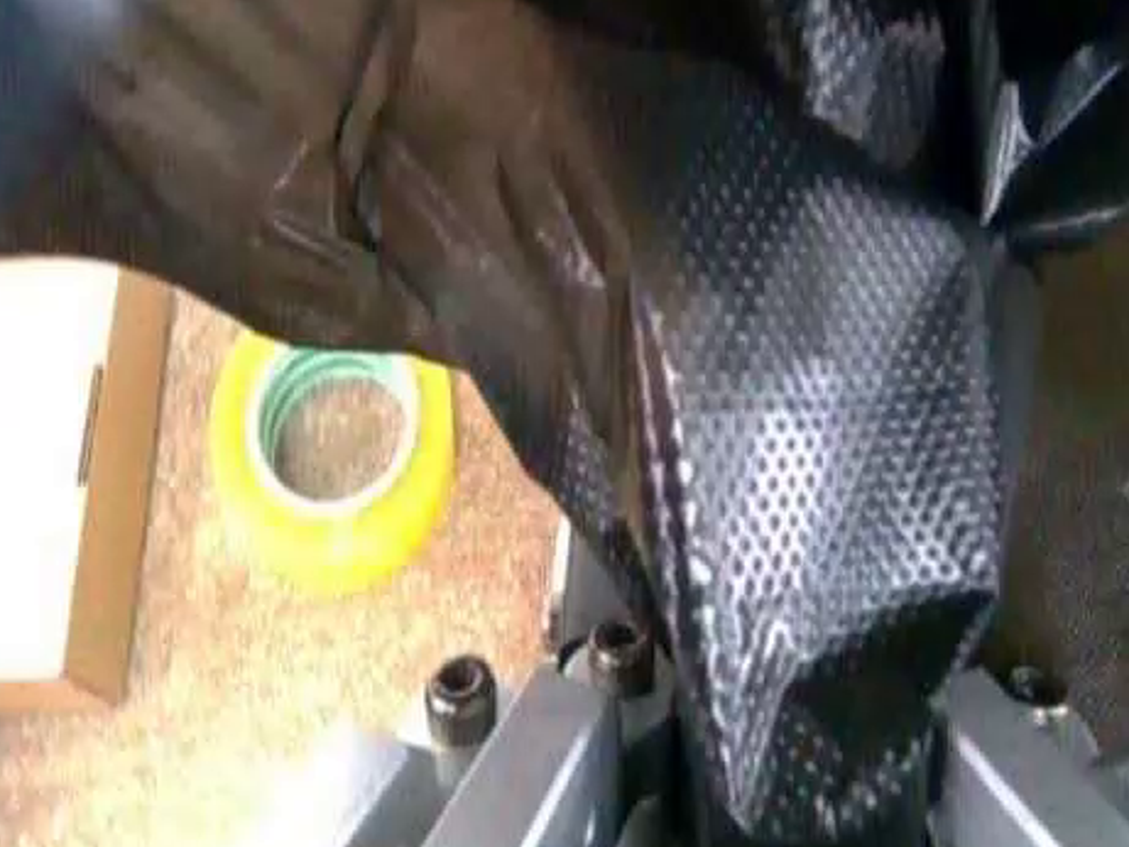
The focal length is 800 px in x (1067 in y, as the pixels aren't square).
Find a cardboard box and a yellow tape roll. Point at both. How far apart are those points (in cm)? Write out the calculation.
Cardboard box: at (3, 380), depth ≈ 37.8 cm
Yellow tape roll: at (336, 547), depth ≈ 40.1 cm
Difference across the image ≈ 16.6 cm
Depth difference = 40.1 - 37.8 = 2.3 cm
Straight-line distance = √(difference across the image² + depth difference²) = √(16.6² + 2.3²) = 16.8 cm
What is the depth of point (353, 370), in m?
0.449
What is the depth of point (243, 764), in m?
0.391
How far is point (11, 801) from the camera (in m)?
0.368
